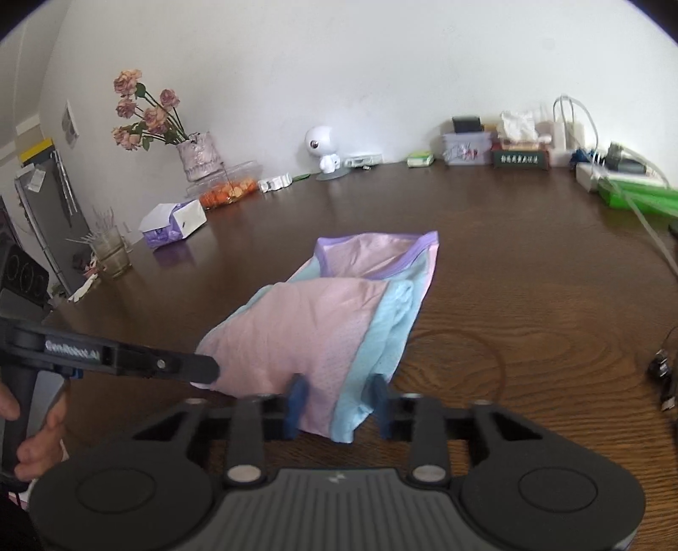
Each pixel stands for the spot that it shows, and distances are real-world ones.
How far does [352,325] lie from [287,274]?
0.645ft

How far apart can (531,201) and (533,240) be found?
117mm

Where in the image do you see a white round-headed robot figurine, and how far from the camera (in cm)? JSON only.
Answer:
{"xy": [324, 153], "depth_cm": 67.2}

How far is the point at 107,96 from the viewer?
3.581 feet

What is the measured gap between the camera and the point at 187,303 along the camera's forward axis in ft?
1.20

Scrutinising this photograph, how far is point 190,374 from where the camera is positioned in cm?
18.4

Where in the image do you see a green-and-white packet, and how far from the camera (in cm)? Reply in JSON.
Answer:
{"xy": [420, 160], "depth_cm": 58.8}

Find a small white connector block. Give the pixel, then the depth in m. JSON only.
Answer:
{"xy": [276, 183], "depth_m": 0.766}

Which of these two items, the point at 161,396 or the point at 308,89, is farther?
the point at 308,89

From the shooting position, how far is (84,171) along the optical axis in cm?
174.5

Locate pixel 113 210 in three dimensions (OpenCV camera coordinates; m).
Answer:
(-1.626, -0.703, 1.800)

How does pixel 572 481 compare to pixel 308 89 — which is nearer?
pixel 572 481

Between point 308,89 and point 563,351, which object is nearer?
point 563,351

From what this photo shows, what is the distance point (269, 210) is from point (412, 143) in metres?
0.36

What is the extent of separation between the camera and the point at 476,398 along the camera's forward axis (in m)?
0.16

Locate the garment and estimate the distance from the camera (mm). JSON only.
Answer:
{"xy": [314, 335], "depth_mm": 168}

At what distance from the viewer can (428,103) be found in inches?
22.14

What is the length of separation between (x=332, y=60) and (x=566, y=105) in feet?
1.75

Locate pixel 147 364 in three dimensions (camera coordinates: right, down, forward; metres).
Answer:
(-0.110, 0.034, 0.158)

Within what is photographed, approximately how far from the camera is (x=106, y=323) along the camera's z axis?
0.41 m

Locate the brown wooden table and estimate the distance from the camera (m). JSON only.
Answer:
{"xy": [530, 297], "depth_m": 0.207}

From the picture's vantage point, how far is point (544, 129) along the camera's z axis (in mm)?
437

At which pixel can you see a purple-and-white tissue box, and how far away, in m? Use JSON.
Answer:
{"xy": [174, 223], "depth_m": 0.619}
